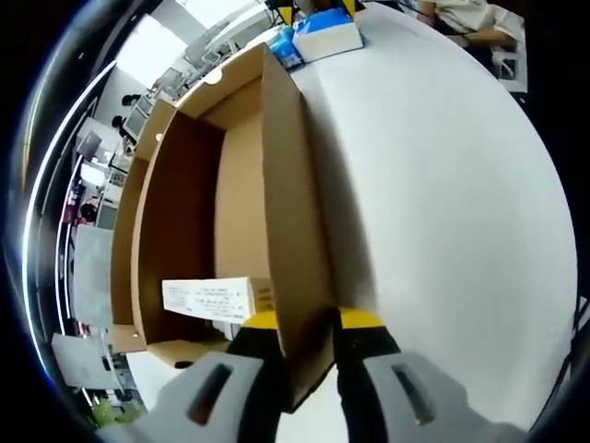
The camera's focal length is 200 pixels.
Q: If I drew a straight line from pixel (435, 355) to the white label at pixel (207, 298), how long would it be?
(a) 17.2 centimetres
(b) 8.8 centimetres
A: (a)
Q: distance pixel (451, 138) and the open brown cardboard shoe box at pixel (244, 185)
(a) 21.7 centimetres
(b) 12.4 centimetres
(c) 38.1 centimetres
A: (a)
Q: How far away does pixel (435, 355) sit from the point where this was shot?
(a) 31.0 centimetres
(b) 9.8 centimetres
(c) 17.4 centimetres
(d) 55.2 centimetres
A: (b)
